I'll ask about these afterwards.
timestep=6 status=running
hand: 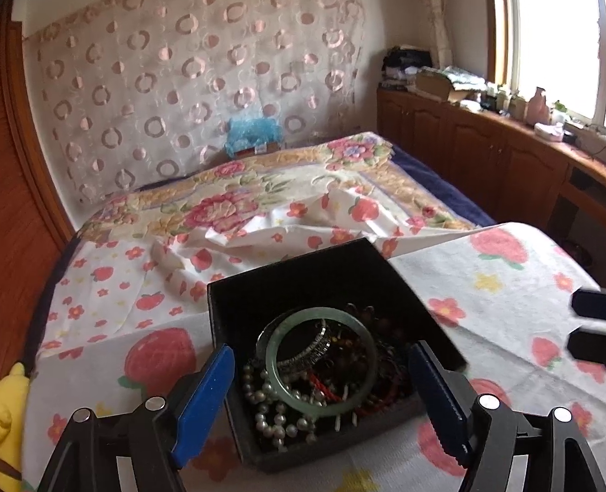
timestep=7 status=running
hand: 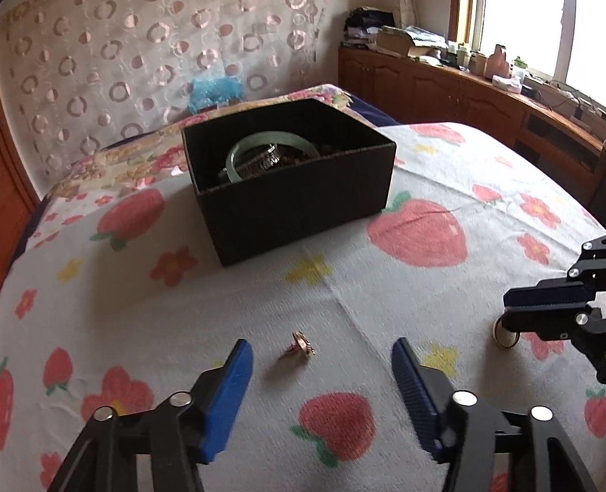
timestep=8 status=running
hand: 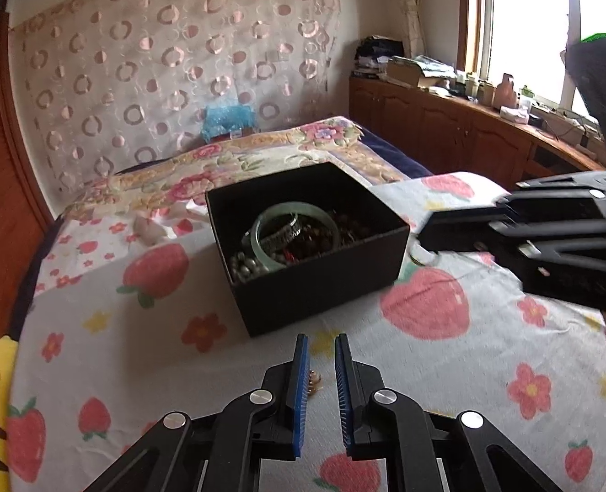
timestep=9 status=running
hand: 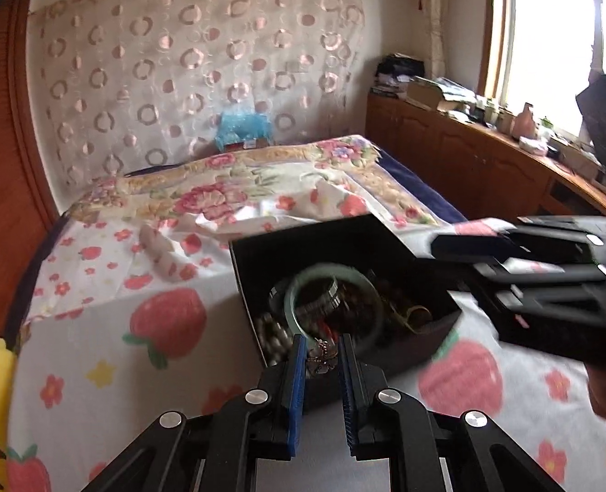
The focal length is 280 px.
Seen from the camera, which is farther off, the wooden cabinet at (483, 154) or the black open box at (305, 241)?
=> wooden cabinet
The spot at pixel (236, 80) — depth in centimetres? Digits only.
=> 162.6
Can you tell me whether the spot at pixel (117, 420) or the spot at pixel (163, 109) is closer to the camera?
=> spot at pixel (117, 420)
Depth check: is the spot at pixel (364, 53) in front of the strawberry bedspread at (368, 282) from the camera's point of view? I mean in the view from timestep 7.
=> No
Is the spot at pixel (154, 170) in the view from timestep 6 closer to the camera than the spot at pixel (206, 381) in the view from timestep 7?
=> No
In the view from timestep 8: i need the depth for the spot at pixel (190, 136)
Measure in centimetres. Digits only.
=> 177.8
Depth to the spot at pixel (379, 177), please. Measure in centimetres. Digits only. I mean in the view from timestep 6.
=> 104.4
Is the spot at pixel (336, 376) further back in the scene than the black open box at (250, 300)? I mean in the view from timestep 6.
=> No
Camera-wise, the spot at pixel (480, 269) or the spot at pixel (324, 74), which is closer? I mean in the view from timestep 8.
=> spot at pixel (480, 269)
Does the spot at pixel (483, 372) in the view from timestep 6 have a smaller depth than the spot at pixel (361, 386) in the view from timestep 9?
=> No
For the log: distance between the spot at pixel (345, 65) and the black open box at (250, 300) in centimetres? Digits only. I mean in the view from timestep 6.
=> 201.4
